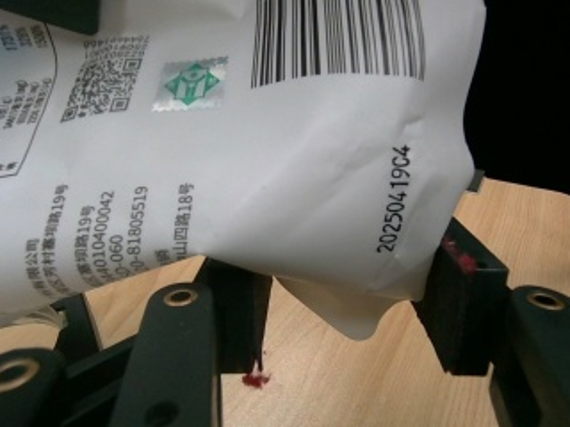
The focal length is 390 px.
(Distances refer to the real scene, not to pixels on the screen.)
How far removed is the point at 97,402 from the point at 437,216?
66 millimetres

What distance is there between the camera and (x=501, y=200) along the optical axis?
0.320m

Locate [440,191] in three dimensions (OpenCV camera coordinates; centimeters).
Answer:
(2.8, -0.4, 6.9)

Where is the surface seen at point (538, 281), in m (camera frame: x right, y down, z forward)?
(0.161, 0.044, 0.237)

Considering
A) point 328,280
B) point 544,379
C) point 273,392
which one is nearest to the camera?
point 544,379

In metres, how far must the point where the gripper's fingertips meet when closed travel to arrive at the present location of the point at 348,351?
0.113

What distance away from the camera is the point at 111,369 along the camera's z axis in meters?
0.066

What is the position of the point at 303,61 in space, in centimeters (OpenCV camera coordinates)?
(0.3, -2.6, 6.5)

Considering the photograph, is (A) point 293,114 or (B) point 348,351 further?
(B) point 348,351

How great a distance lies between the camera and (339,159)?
62mm

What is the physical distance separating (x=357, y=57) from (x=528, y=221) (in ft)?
0.955

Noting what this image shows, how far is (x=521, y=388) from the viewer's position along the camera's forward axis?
0.209 ft

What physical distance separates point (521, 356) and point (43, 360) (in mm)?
72

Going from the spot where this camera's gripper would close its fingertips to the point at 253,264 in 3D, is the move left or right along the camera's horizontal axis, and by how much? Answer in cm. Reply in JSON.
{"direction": "left", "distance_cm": 2.0}

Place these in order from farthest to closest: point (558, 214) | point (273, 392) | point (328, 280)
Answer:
point (558, 214), point (273, 392), point (328, 280)

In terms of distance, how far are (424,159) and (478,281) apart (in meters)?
0.024

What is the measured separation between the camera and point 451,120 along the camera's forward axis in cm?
6.6

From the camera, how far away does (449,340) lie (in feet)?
0.247

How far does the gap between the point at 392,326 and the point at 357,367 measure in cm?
3.5

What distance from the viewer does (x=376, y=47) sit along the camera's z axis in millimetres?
63

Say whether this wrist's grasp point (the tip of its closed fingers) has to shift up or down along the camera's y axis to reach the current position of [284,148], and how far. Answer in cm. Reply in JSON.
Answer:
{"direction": "up", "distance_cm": 1.8}

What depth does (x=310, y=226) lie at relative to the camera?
6.5 cm

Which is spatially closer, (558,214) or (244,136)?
(244,136)

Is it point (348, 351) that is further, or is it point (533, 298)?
point (348, 351)

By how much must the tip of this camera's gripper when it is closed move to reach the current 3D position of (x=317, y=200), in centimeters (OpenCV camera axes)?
(-0.9, -1.0, -4.9)

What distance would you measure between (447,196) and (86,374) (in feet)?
0.227

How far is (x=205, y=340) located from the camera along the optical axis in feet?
0.187
